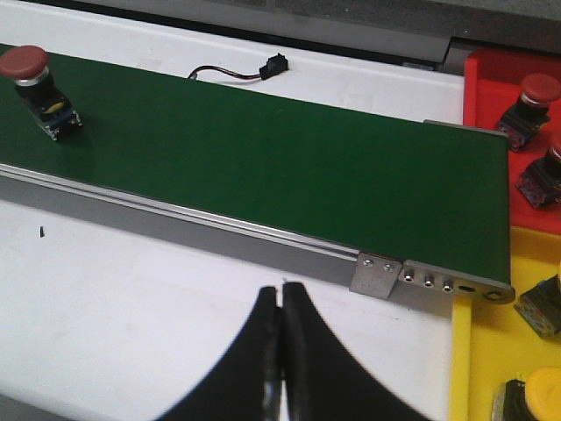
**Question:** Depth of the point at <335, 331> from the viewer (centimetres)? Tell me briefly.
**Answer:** The point at <335, 331> appears at a camera distance of 36.6 centimetres.

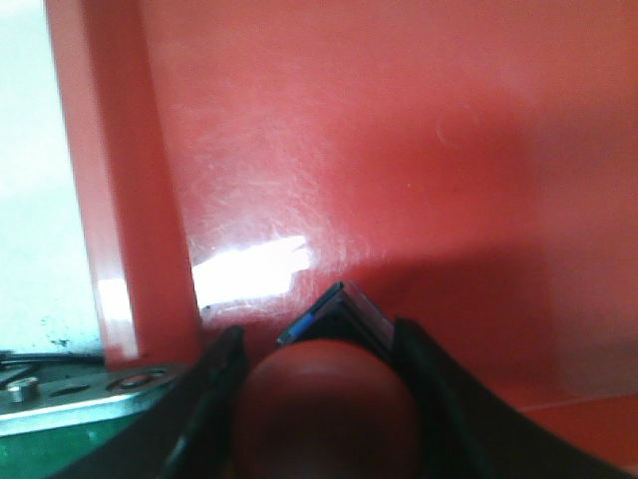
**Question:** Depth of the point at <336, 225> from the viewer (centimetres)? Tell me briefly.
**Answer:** The point at <336, 225> appears at a camera distance of 18.9 centimetres.

